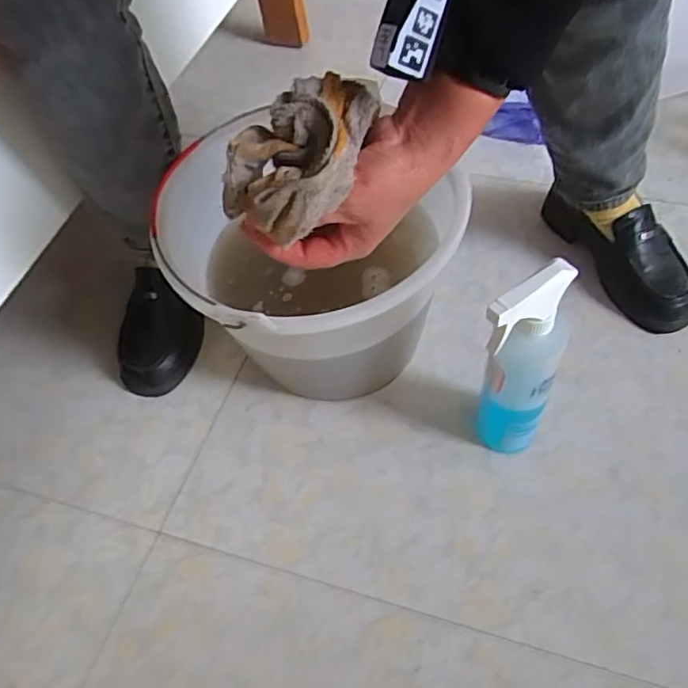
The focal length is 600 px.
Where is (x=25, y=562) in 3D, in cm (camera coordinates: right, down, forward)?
(-31.6, 21.9, 59.6)

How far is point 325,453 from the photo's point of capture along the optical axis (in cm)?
62.5

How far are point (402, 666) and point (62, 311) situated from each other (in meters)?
0.60

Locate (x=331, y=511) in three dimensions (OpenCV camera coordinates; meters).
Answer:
(-0.012, 0.170, 0.593)

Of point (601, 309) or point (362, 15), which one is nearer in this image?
point (601, 309)

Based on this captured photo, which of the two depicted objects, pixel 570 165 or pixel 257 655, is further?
pixel 570 165

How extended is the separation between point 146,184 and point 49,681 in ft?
1.55

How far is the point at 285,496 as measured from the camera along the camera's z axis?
607 millimetres

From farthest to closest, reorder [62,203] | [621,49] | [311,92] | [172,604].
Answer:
[62,203]
[172,604]
[621,49]
[311,92]

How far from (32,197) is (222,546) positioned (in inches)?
15.26

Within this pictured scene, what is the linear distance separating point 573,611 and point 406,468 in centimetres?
20.8

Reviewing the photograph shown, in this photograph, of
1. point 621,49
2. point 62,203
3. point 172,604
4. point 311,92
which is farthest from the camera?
point 62,203

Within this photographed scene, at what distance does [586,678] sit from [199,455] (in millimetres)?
432

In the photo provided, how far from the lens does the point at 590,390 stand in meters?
0.64

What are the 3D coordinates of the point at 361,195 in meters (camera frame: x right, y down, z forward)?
(0.011, -0.090, 0.378)

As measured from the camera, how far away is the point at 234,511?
60.4cm

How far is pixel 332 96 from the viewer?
0.39m

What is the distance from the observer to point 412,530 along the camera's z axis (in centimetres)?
57.7

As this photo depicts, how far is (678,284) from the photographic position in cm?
67.2

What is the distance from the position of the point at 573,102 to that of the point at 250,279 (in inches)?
13.55

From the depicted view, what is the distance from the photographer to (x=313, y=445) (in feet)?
2.07

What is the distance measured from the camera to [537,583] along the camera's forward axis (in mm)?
541
